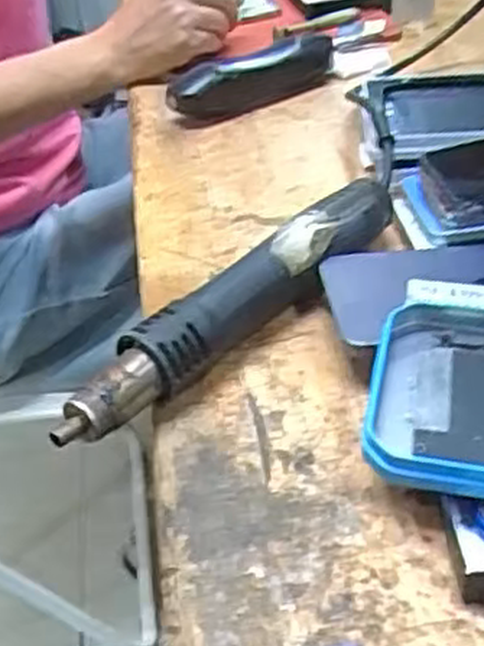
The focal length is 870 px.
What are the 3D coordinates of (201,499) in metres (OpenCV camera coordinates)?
(-0.017, 0.072, 0.351)

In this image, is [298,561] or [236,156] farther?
[236,156]

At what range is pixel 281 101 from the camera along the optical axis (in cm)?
65.6

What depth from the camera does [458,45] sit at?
697 millimetres

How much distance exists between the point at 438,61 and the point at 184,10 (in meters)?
0.21

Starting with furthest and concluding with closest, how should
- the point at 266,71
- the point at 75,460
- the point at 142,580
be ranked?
the point at 75,460 → the point at 142,580 → the point at 266,71

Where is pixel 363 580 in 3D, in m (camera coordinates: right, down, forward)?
(0.044, 0.094, 0.314)

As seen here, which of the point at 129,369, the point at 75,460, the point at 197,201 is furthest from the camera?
the point at 75,460

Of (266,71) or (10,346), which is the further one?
(10,346)

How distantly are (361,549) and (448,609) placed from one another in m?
0.04

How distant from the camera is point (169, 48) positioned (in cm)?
71.0

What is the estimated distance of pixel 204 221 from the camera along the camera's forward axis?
540mm

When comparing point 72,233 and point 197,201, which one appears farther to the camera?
point 72,233

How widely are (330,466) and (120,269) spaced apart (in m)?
0.50

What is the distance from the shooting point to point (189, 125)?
65.5cm

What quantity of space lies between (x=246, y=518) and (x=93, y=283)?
0.52 m

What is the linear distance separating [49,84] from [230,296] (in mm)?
395

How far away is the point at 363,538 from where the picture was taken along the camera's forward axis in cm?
32.9

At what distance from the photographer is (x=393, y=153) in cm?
51.4

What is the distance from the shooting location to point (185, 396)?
40.2cm

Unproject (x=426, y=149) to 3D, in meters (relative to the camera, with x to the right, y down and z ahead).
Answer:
(0.111, -0.104, 0.527)

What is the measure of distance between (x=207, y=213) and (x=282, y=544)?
268 millimetres

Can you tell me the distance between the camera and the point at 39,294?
0.83 metres
